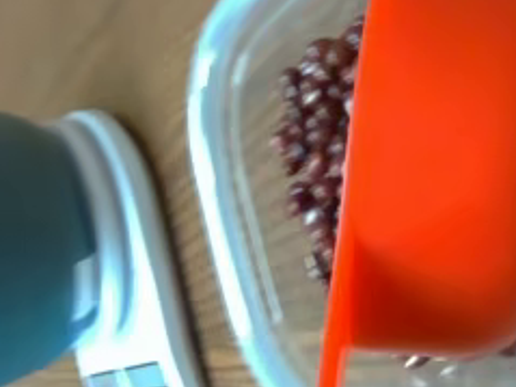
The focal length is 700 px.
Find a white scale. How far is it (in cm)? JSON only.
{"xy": [137, 355], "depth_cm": 40.1}
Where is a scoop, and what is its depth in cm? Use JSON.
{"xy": [469, 139], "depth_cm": 8.9}
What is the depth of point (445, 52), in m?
0.091
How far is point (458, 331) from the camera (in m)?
0.096
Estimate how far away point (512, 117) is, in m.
0.090
